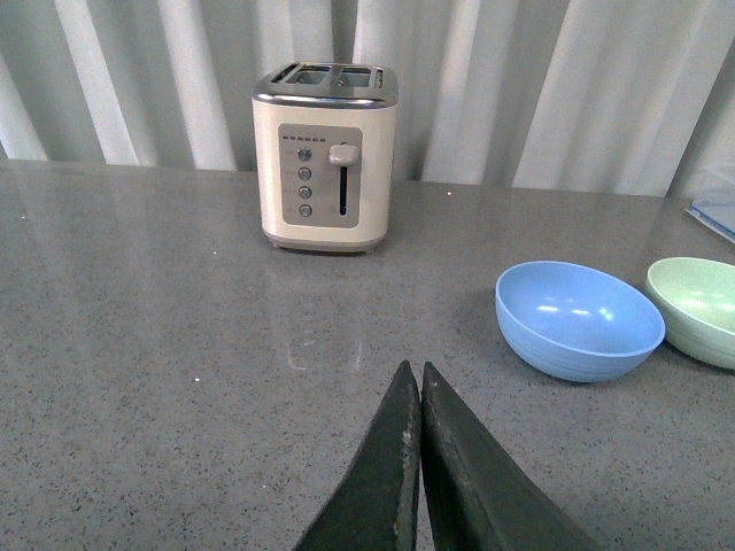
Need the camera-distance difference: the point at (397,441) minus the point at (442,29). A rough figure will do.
around -58 centimeters
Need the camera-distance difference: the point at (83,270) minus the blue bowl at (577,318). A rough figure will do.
around 7 centimeters
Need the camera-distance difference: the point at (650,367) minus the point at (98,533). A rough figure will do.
around 14 centimeters
